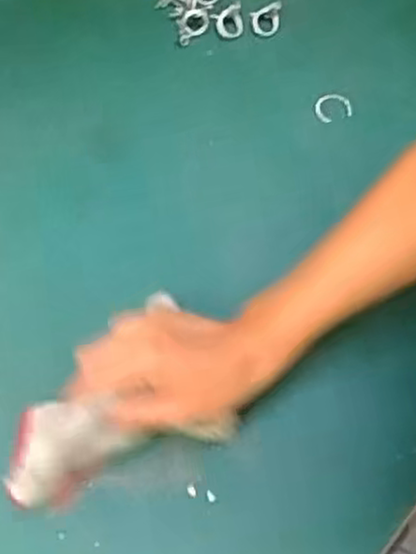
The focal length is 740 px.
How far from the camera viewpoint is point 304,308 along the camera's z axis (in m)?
0.457

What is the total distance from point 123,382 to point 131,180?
0.207m

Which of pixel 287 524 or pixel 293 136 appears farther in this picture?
pixel 293 136

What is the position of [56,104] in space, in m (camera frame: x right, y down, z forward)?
(-0.133, -0.152, 0.640)

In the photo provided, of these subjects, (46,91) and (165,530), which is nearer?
(165,530)

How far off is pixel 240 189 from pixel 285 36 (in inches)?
6.59

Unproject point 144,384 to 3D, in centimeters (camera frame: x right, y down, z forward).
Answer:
(-3.9, 6.5, 45.6)

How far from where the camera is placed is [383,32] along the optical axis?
0.682 metres

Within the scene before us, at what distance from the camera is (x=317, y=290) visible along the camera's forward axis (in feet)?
1.498

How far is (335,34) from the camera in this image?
0.673 m

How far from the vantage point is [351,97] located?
0.637m

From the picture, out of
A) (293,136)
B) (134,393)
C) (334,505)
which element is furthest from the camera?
(293,136)

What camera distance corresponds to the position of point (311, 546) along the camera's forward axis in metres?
0.492

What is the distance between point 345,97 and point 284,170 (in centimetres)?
9.2

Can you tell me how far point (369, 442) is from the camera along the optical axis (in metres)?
0.528

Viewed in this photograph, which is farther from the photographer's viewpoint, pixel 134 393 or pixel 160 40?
pixel 160 40

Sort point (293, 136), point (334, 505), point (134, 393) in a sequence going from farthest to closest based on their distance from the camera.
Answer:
point (293, 136)
point (334, 505)
point (134, 393)

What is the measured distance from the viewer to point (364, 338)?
571 millimetres

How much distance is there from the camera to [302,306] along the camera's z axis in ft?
1.502

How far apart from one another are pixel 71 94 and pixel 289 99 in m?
0.192

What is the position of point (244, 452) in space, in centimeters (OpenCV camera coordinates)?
(2.4, 11.9, 51.9)

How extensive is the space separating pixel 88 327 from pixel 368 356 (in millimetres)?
210

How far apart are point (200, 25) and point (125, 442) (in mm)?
385
